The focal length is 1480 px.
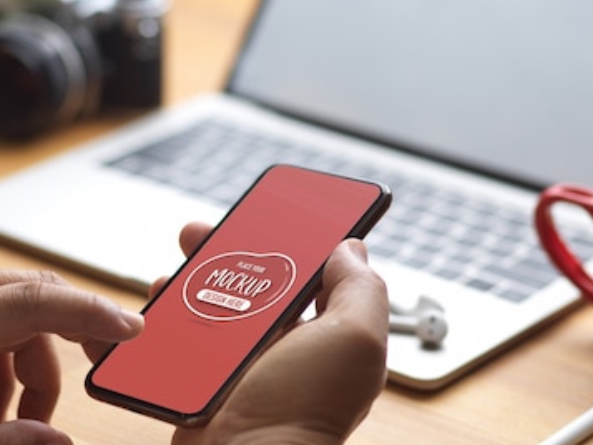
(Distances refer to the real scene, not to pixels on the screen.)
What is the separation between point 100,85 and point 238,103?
111mm

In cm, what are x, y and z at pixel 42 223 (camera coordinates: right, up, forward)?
(-17, 0, 100)

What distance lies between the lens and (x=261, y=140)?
1116 mm

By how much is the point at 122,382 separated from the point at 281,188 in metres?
0.15

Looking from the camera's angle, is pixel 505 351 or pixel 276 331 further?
pixel 505 351

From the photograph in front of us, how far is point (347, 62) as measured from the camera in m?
1.15

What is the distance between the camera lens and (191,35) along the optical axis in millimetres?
1379

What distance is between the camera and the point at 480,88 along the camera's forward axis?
3.58 ft

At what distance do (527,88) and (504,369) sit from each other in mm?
283

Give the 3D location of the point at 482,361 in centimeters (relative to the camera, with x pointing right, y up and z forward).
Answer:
(11, -8, 86)

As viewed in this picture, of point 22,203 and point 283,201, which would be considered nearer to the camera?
point 283,201

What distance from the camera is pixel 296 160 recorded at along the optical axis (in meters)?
1.08

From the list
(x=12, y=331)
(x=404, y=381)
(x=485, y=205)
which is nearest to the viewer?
(x=12, y=331)

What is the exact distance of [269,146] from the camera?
3.62 feet

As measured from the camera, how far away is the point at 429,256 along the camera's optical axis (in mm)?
956

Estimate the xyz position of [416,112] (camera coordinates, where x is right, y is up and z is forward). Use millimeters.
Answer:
(89, 82, 1110)

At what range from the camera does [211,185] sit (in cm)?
104

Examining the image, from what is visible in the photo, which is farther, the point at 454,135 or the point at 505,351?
the point at 454,135

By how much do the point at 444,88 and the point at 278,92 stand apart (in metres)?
0.14

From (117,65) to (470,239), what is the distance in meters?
0.36

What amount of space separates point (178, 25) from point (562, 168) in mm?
490

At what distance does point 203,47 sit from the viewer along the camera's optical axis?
1.35 meters

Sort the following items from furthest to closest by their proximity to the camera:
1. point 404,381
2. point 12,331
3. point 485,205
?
1. point 485,205
2. point 404,381
3. point 12,331
